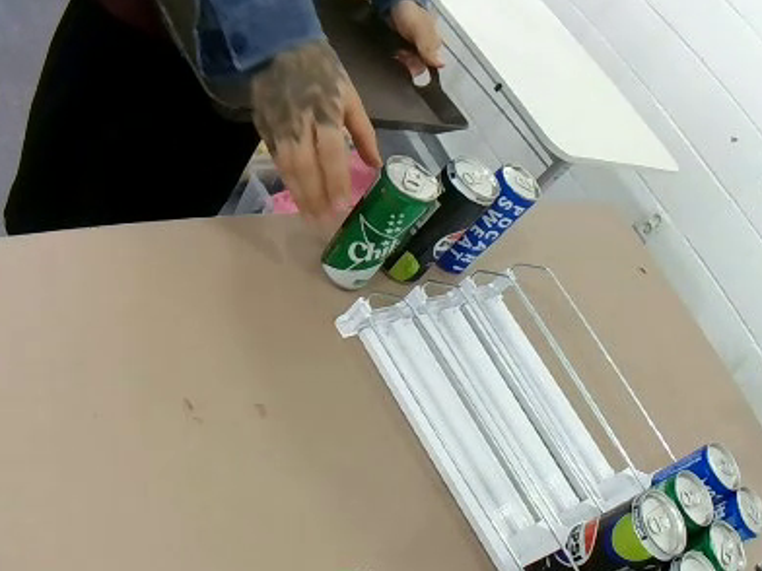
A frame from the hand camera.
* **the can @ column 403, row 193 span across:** 4.9 cm
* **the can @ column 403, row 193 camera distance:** 56.0 cm
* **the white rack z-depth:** 65.8 cm
